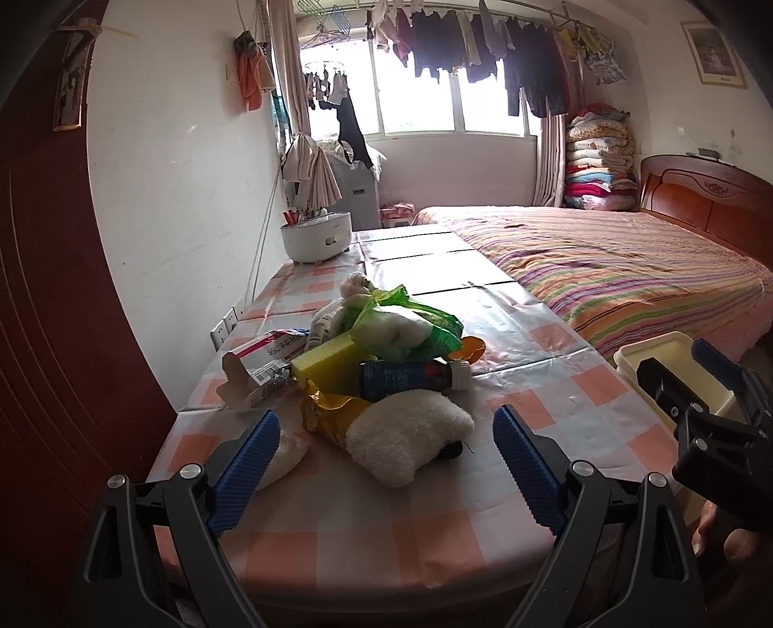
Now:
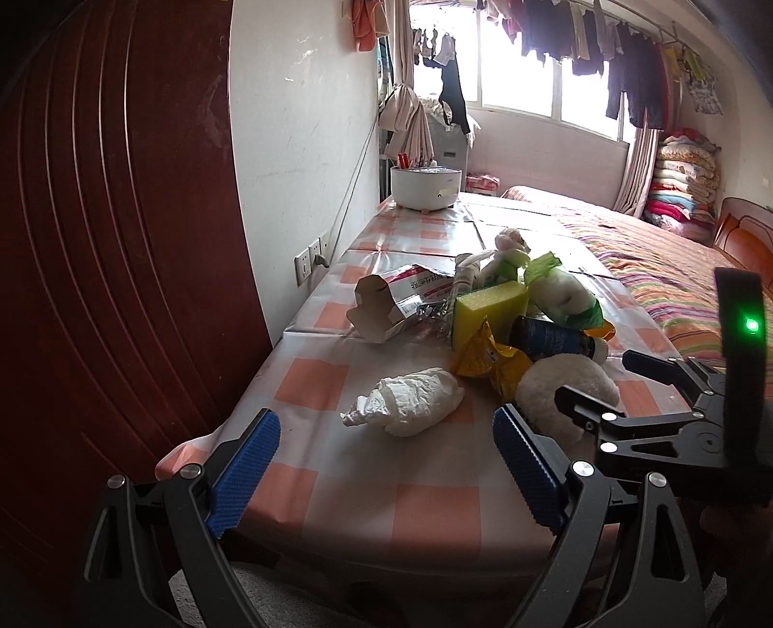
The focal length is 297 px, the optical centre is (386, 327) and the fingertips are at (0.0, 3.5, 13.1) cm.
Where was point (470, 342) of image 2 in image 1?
[304, 400]
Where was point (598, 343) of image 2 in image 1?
[456, 367]
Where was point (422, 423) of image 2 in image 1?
[261, 481]
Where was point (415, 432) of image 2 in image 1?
[258, 488]
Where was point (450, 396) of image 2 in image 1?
[287, 453]
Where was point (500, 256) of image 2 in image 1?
[345, 304]
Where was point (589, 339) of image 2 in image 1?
[445, 365]
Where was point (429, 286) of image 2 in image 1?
[290, 348]
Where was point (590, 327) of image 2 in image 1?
[442, 354]
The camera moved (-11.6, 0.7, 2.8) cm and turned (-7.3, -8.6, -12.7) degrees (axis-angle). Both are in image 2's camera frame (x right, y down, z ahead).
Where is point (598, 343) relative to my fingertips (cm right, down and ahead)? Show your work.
Match in image 1: (456, 367)
Lens distortion: too large to triangulate
Estimated depth ≈ 25.4 cm
Right of the camera ≈ 22.4 cm
Down from the camera ≈ 1.7 cm
From the fingertips = (right, down, depth) - fingertips = (22.4, 1.7, 25.4) - (0.0, 3.5, 13.1) = (22.4, -1.8, 12.3) cm
If I closed now, would that point be between the fingertips? no
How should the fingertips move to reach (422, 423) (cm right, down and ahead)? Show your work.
Match in image 1: (261, 481)
Lens distortion: too large to triangulate
Estimated depth ≈ 20.0 cm
Right of the camera ≈ 2.5 cm
Down from the camera ≈ 6.7 cm
From the fingertips = (right, down, depth) - fingertips = (2.5, 6.7, 20.0) - (0.0, 3.5, 13.1) = (2.5, 3.2, 6.9) cm
If I closed now, would that point be between the fingertips? no
